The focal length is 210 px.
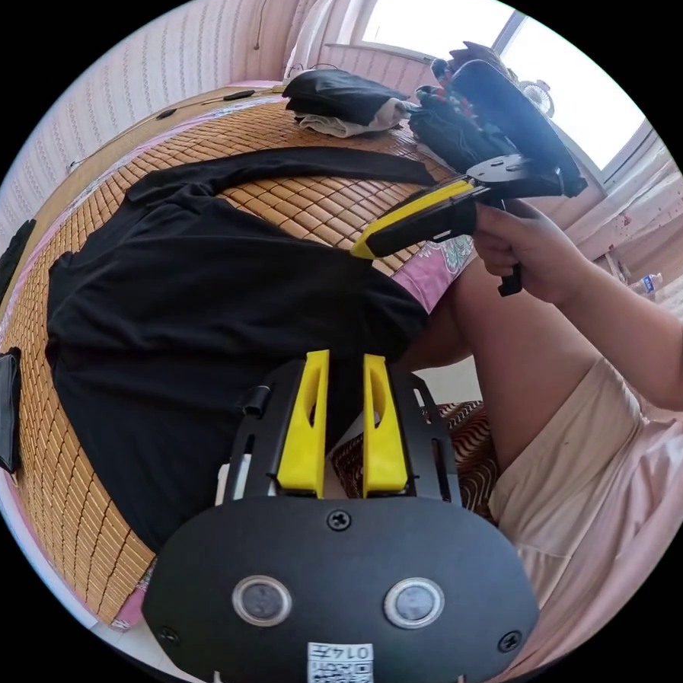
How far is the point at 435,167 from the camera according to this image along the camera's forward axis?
0.483 meters

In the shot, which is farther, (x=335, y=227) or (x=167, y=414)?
(x=335, y=227)

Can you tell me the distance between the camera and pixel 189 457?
0.175 meters

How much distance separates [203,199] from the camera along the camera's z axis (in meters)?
0.265

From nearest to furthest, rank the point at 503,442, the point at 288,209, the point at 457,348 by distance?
the point at 503,442
the point at 288,209
the point at 457,348

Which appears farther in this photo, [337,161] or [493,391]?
[337,161]

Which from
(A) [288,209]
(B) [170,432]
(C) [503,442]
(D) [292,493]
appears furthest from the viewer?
(A) [288,209]

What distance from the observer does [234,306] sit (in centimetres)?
23.8

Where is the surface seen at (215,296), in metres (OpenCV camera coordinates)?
(-0.156, -0.057, 0.236)

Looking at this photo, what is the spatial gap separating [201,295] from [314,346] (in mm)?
159

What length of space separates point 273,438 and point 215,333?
199 millimetres

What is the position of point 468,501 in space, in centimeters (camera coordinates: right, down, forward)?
(18.5, 23.0, 22.3)

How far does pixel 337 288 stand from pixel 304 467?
228mm

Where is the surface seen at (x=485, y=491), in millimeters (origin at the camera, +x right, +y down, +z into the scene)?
(219, 225, 230)

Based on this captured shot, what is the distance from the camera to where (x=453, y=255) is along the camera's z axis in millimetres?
379

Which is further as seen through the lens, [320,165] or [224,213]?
[320,165]

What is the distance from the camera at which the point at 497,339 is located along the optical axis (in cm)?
28.0

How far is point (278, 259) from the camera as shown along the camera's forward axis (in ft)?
0.871

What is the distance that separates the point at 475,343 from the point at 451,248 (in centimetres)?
19.8

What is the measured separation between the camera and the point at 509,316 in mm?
267

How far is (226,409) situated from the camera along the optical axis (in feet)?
0.661

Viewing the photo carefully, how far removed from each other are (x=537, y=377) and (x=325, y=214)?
0.403 meters

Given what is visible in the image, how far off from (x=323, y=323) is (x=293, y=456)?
19.5 centimetres
